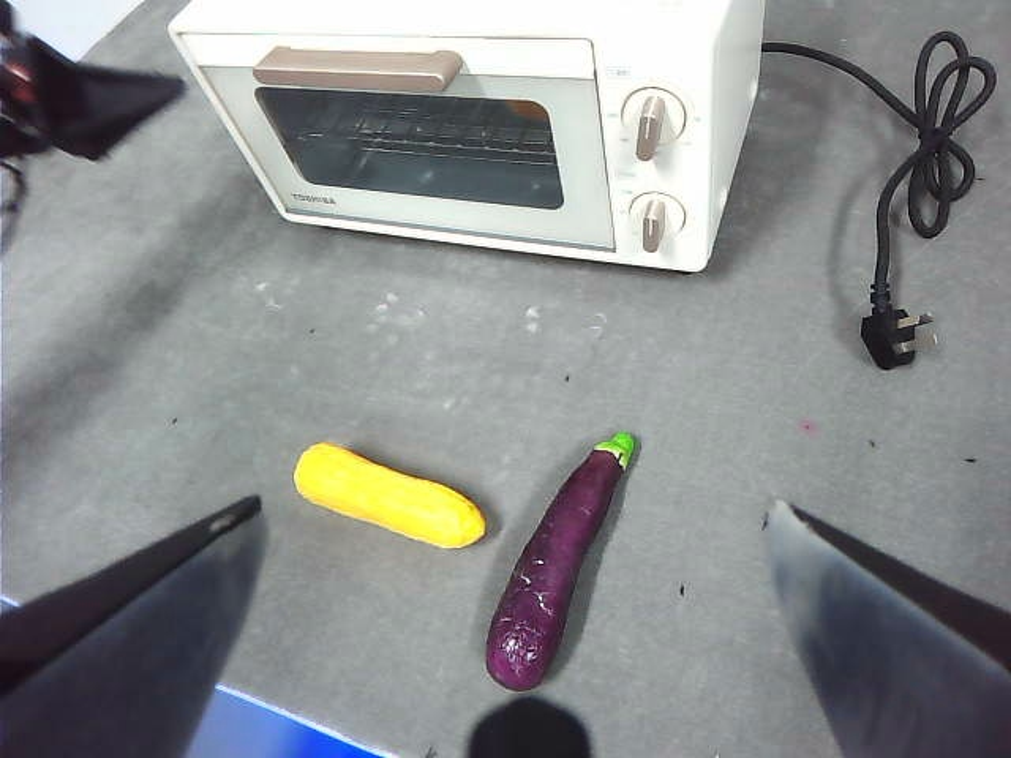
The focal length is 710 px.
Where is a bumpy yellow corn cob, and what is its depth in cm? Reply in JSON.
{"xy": [387, 495], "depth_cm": 43.1}
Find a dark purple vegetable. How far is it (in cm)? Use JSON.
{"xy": [555, 567], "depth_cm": 38.5}
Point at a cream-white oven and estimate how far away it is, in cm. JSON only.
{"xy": [474, 135], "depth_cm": 46.6}
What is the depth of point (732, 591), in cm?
39.6
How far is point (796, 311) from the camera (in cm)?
49.5
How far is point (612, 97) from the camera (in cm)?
40.1
